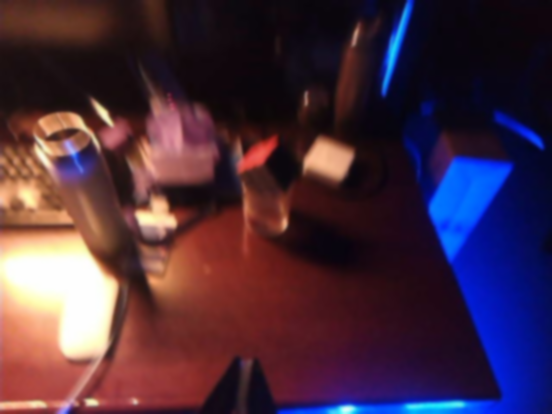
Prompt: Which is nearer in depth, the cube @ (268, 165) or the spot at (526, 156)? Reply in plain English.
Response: Looks like the cube @ (268, 165).

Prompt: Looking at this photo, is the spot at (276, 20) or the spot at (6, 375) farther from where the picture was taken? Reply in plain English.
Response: The spot at (276, 20), by depth.

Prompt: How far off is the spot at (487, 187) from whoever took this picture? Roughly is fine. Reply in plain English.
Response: The camera is 79 cm from the spot at (487, 187).

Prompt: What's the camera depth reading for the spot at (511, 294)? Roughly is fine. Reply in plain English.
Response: It's about 153 cm away.

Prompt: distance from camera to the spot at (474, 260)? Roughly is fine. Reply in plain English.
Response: Around 163 cm.

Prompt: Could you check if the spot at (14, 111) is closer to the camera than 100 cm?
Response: yes

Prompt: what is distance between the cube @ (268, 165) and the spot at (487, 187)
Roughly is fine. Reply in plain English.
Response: Roughly 50 cm.

